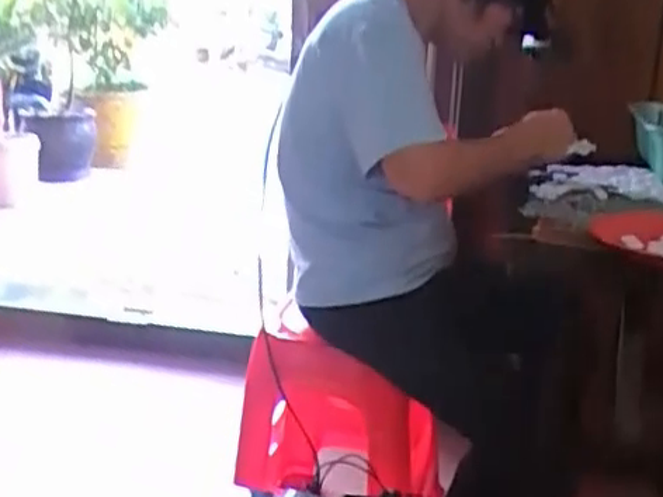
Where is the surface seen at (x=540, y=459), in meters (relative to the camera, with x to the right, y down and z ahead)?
(0.368, 0.373, 1.442)

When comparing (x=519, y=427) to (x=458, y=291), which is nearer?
(x=458, y=291)

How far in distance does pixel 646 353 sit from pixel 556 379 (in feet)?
0.57

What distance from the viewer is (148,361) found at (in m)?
2.37

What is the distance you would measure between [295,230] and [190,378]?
1.13 metres

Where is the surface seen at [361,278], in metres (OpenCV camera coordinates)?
(0.047, 0.047, 1.277)

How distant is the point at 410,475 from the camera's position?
1575mm

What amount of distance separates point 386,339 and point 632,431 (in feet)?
1.40

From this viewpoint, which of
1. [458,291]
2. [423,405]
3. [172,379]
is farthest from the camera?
[172,379]

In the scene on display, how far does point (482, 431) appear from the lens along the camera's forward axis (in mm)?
1433

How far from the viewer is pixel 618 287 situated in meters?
1.11

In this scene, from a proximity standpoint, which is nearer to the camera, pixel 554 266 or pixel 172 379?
pixel 554 266

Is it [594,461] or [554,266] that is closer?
[554,266]

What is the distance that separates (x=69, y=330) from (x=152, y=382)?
32.2 centimetres

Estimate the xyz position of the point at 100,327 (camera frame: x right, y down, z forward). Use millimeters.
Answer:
(-678, 233, 2449)

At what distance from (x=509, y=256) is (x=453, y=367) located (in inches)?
12.21

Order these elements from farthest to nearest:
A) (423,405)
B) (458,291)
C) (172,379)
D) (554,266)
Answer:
(172,379)
(423,405)
(458,291)
(554,266)

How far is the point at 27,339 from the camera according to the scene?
2.40 meters

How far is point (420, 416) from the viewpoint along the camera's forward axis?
138.4 cm

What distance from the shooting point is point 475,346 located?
133.5 cm

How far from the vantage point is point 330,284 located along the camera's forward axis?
1312mm

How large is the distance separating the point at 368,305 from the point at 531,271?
27.8 centimetres

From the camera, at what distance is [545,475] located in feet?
4.76
